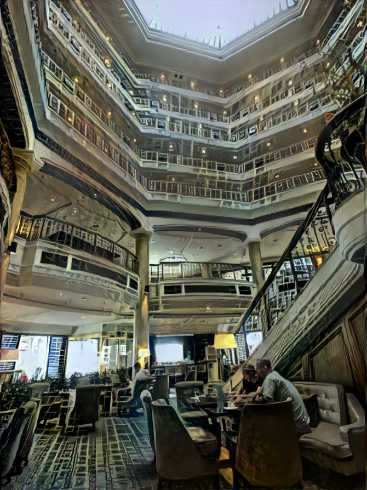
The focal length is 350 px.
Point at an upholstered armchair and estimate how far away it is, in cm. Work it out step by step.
Position in the image: (182, 446)
Edges: (151, 404), (205, 476)
Apparent size = √((205 - 151)² + (476 - 404)²) = 90 px
Real size ≈ 90.5 cm
Depth = focal length × real size / apparent size = 350 × 90.5 / 90 = 351.9 cm
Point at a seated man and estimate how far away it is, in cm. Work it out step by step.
Position in the image: (282, 393)
Edges: (257, 360), (309, 431)
Apparent size = √((309 - 257)² + (431 - 360)²) = 88 px
Real size ≈ 93.1 cm
Depth = focal length × real size / apparent size = 350 × 93.1 / 88 = 370.3 cm
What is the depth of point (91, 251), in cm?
377.3
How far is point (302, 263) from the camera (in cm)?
388.0
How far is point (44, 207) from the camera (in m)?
3.809
